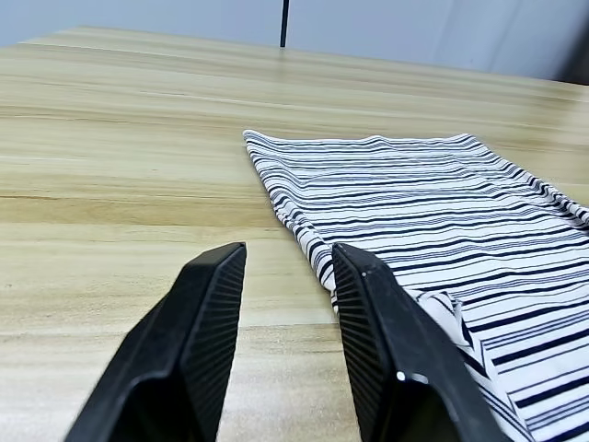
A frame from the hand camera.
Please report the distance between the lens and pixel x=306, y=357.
I'd estimate 13.6 centimeters.
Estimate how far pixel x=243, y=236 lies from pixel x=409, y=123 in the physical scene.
Straight line: 33.1 centimeters.
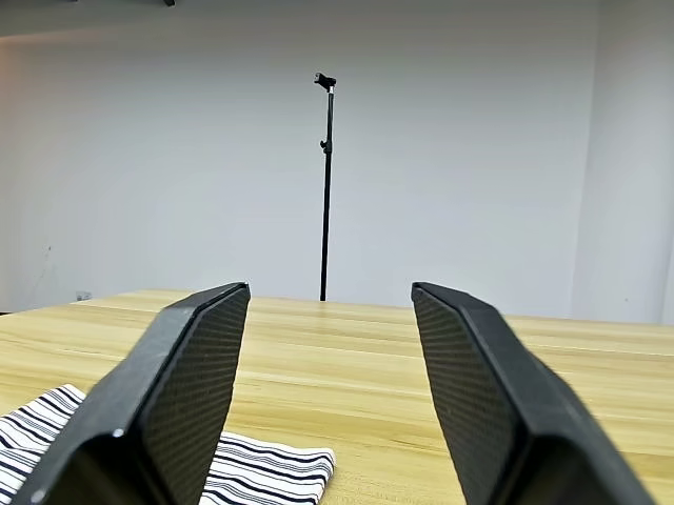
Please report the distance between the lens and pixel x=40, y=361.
I'd estimate 43.1 centimeters.
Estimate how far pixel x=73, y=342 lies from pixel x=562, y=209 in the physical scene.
Straight line: 203.3 centimeters.
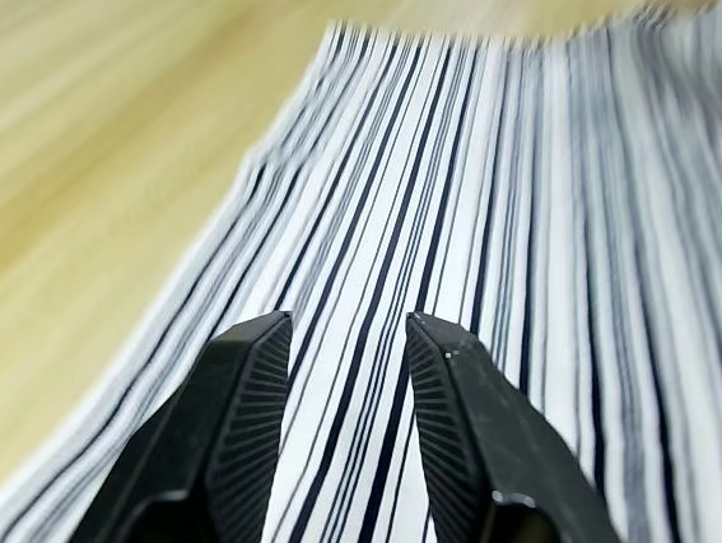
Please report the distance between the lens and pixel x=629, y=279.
I'd estimate 17.8 centimeters.
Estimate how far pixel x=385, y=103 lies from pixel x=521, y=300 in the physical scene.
Straight line: 17.3 centimeters.
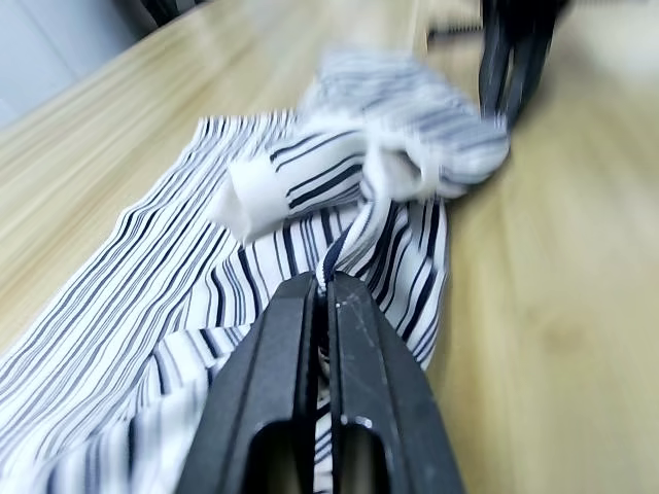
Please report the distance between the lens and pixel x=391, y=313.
I'd estimate 11.9 centimeters.
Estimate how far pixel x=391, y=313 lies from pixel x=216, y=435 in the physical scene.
Straight line: 8.0 centimeters.
